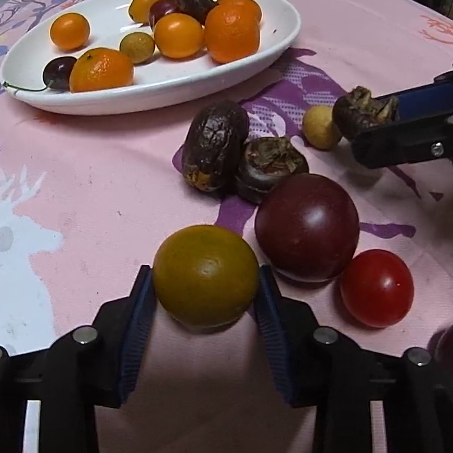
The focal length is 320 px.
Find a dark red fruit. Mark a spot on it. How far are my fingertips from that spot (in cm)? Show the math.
Where the fingertips would meet: pixel (203, 280), depth ≈ 13.1 cm
Dark red fruit: pixel (308, 219), depth ≈ 10.5 cm
Forward = object depth - fingertip depth = 10.5 - 13.1 = -2.6 cm
Right of the fingertips ≈ 3.6 cm
Down from the fingertips ≈ -2.7 cm
Distance = √(forward² + right² + down²) = √((-2.6)² + 3.6² + (-2.7)²) = 5.2 cm
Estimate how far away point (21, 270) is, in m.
0.136
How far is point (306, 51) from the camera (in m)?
0.238
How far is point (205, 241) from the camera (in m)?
0.105
